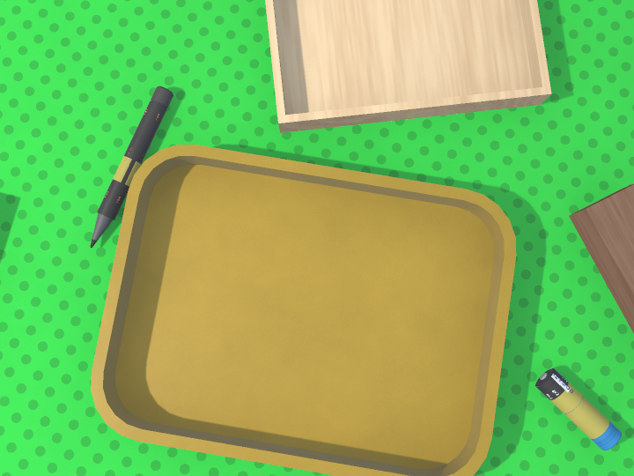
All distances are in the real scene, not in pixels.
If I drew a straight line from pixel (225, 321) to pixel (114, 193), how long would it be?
approx. 97 mm
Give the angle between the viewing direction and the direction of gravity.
approx. 7°
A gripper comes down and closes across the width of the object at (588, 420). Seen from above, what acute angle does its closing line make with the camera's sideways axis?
approx. 45°
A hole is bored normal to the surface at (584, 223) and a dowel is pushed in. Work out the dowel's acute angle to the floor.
approx. 0°
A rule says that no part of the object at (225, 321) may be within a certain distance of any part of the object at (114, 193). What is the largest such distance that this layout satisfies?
approx. 6 mm
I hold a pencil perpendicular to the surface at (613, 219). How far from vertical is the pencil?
approx. 0°
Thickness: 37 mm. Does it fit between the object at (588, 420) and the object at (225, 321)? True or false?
false
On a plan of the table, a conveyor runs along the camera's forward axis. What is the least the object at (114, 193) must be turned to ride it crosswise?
approx. 67°
